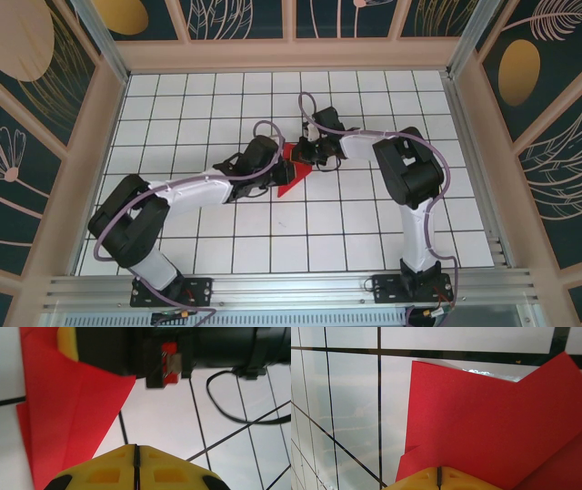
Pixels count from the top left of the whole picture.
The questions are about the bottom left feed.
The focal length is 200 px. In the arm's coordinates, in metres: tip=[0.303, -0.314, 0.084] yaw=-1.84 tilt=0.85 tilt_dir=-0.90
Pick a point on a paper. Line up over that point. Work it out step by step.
Paper: at (62, 406)
Spot straight below the gripper: (84, 440)
Gap right in the image ≈ -0.020 m
Gap up in the image ≈ 0.026 m
Image right, in the arm's axes = (cos(yaw), sin(yaw)) = (cos(-1.84), sin(-1.84)) = (-0.266, -0.964)
Image up, in the arm's axes = (-sin(yaw), cos(yaw)) = (0.964, -0.266)
Move = gap right × image right + gap up × image up = -0.020 × (-0.266, -0.964) + 0.026 × (0.964, -0.266) = (0.030, 0.012) m
Target = tip + move = (0.303, -0.314) + (0.030, 0.012) = (0.333, -0.302) m
Length of the move = √(0.030² + 0.012²) = 0.032 m
Lined up to begin with (within 0.02 m)? 0.032 ≥ 0.02, so no
